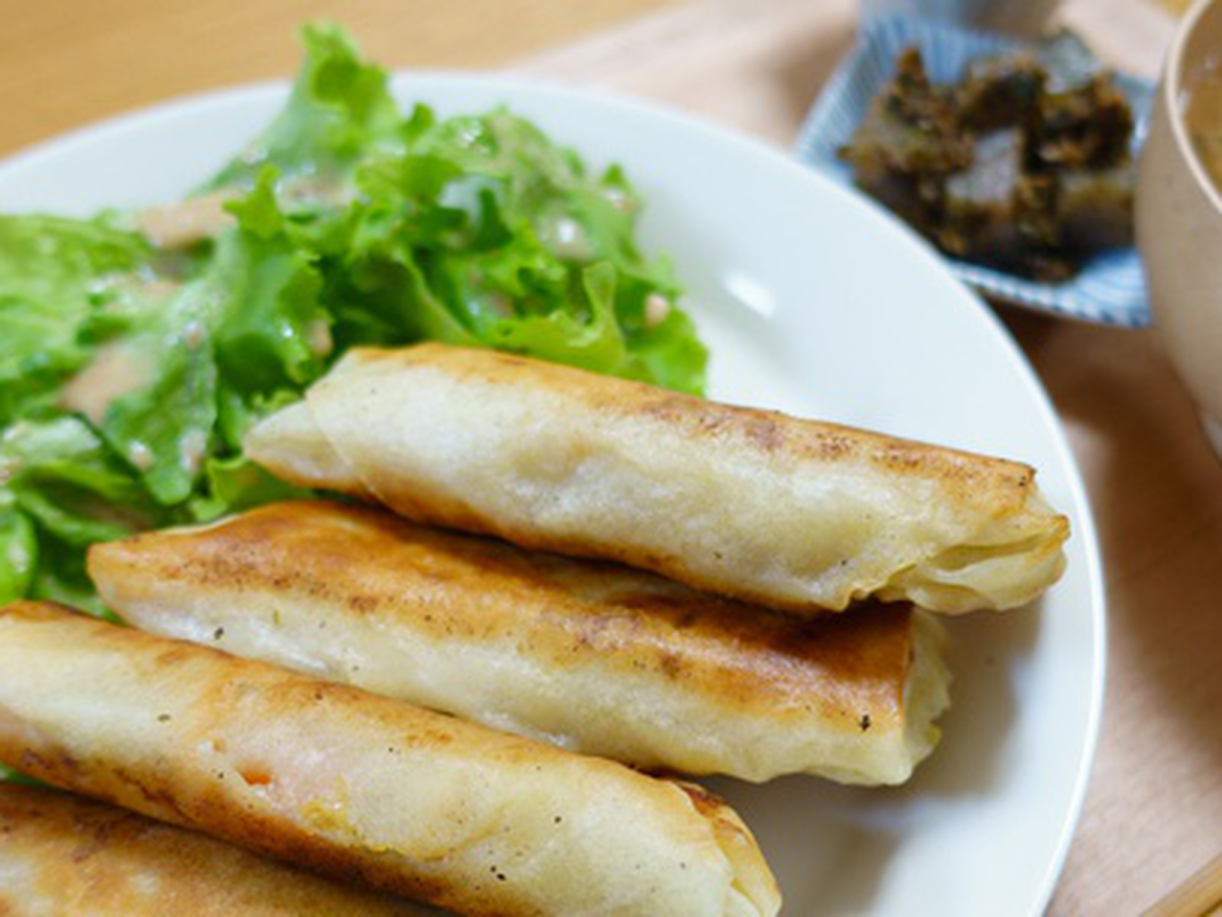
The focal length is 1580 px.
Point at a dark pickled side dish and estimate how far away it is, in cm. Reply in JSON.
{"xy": [1006, 158], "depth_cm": 28.2}
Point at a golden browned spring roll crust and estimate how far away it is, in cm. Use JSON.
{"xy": [339, 779], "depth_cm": 19.6}
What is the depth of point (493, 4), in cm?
35.9
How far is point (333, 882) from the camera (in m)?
0.200
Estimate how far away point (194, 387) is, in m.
0.257
